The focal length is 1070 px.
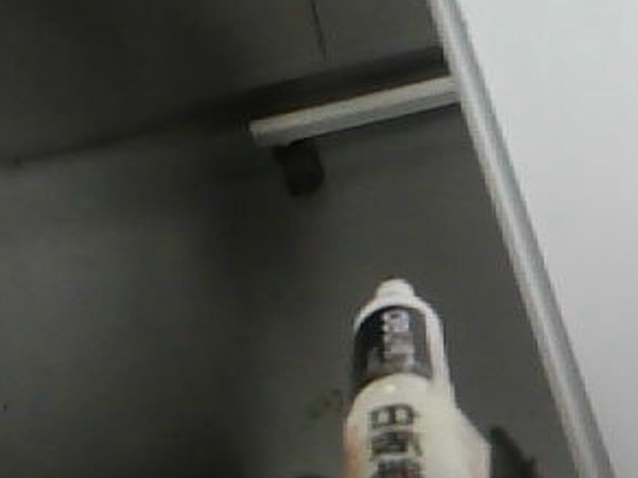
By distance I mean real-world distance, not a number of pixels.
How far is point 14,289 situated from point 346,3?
0.496 meters

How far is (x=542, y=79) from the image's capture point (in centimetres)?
43.9

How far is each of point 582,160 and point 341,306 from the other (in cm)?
76.8

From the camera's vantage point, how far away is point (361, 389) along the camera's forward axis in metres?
0.139

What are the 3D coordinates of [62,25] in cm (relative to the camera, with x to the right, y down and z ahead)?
(-24.2, -20.2, 105.1)

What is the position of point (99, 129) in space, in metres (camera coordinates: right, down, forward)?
(-0.244, -0.121, 1.229)

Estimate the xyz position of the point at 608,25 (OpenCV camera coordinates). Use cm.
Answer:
(11.0, -8.1, 40.4)

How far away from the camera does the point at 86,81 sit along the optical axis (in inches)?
45.07

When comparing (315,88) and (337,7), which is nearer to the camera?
(337,7)

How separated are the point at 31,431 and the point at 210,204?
313 mm

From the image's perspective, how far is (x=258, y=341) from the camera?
1.167 metres

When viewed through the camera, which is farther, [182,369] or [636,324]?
[182,369]

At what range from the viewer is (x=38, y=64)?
1.106 m

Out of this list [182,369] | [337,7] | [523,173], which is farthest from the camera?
[182,369]

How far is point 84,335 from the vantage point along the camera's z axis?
1200mm

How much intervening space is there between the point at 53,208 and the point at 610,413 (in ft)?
3.190

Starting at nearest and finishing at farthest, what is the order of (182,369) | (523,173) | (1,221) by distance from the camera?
(523,173) < (182,369) < (1,221)

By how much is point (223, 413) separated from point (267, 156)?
0.309 m

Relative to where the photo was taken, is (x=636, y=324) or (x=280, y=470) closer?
(x=636, y=324)

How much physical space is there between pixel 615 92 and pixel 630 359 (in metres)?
0.100

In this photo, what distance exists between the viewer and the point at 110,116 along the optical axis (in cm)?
121.0

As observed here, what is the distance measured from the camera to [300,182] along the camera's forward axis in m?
1.223

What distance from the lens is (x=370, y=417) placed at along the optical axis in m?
0.126
